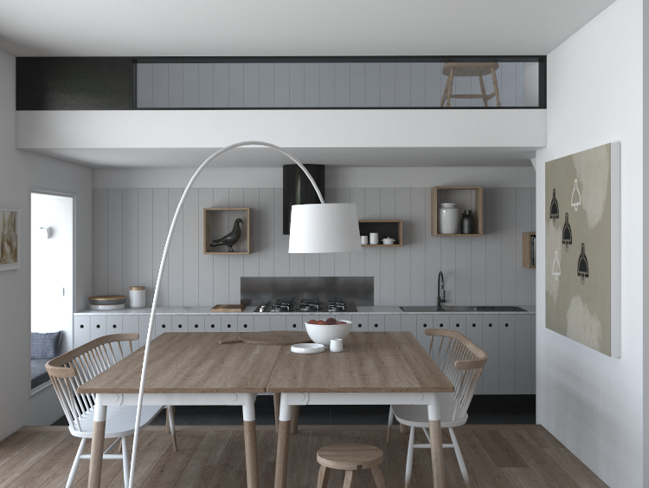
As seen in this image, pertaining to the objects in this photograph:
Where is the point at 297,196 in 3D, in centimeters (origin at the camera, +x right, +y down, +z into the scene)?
(-26, -46, 730)

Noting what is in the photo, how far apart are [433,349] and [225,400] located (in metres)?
3.65

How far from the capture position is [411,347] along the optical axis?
5.06 m

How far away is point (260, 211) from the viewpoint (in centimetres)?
772

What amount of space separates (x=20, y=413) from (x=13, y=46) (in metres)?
2.76

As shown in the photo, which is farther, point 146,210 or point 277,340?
point 146,210

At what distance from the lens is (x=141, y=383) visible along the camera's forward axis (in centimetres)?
369

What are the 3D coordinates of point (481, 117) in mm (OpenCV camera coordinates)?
(1192, -962, 5797)

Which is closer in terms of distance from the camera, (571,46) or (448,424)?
(448,424)

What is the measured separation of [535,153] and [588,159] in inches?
67.0

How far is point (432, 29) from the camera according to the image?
501 cm

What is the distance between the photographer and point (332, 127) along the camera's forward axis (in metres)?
5.80

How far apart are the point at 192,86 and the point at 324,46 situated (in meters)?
1.11

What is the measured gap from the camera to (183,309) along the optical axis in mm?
7517

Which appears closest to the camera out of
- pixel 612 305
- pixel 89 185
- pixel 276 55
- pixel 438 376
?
pixel 438 376

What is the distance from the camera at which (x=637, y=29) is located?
409 centimetres

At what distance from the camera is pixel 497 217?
7707 millimetres

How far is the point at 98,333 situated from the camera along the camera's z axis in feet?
23.5

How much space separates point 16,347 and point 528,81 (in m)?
4.41

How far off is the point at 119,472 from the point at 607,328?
10.2ft

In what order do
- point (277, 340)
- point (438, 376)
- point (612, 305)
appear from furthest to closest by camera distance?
point (277, 340)
point (612, 305)
point (438, 376)

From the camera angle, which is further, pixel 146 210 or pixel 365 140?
pixel 146 210

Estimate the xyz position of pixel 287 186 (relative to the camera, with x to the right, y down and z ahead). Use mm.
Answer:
(-356, -551, 7362)
